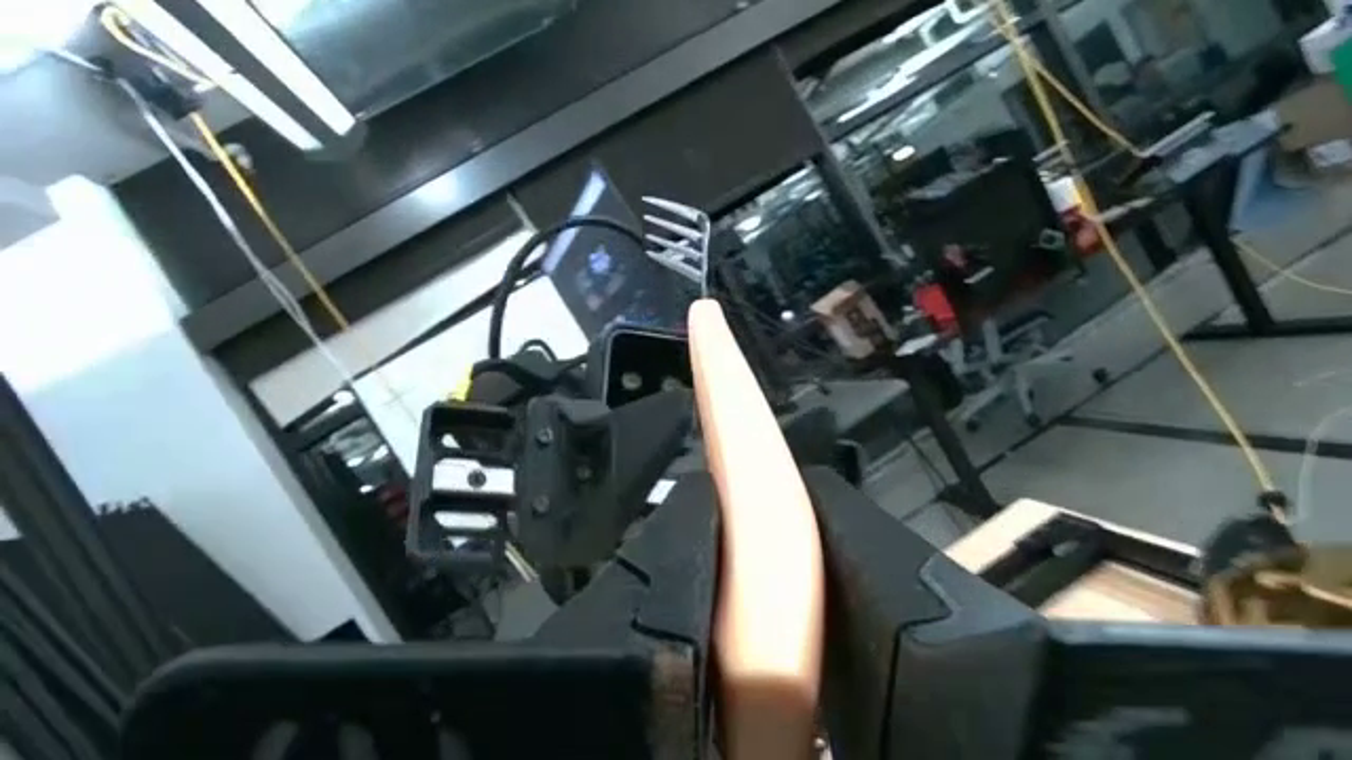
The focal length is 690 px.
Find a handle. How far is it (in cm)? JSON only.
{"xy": [753, 526], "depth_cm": 8.4}
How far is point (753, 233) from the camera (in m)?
3.56
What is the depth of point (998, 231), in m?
2.15
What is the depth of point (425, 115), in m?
3.30
